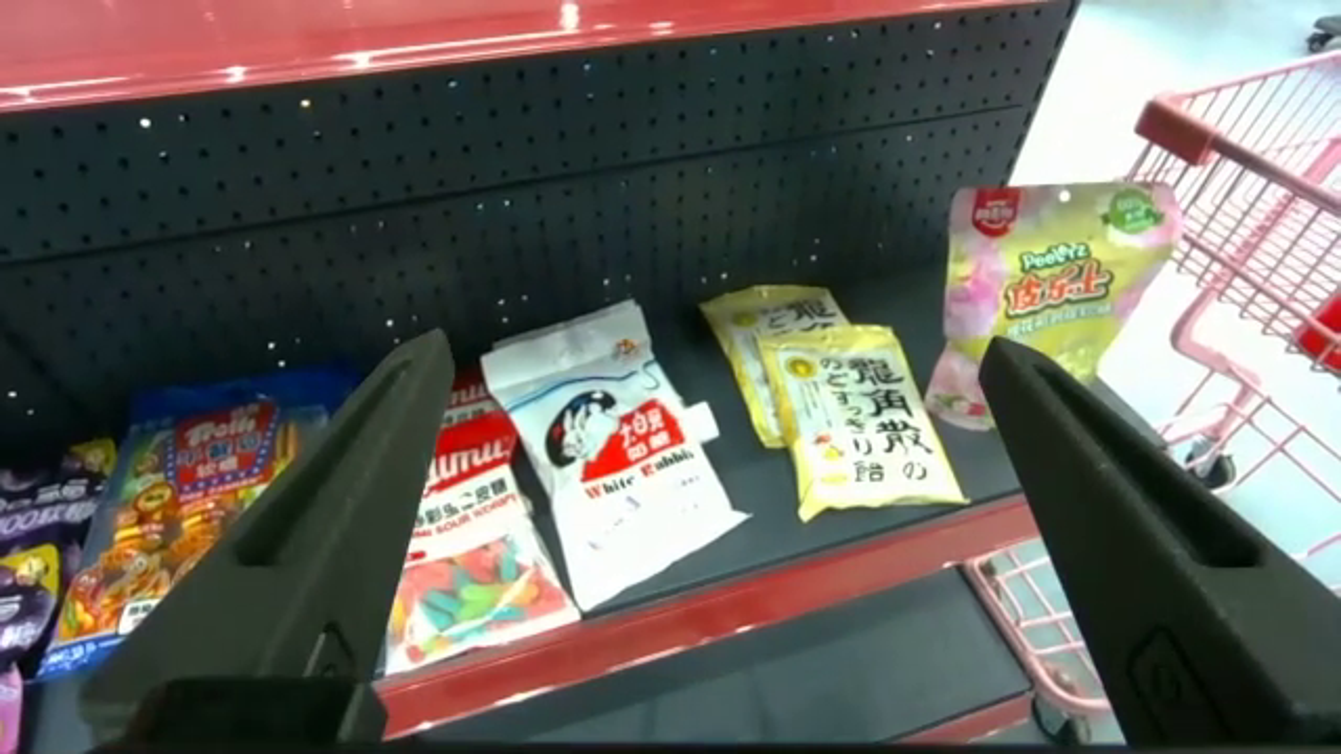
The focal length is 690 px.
### If the camera image is displayed rotated a half-turn, which side, left or right, would the pink cart be on relative to the white packet @ <579, 386>?
[A] left [B] right
A

### In top-left-origin pixel coordinates, is the y of the pink cart minus the y of the white packet @ <579, 386> negative or positive?
[A] positive [B] negative
B

### Would a coin placed midway between the white packet @ <579, 386> and the pink cart be on the right of the pink cart in the photo?
[A] no [B] yes
A

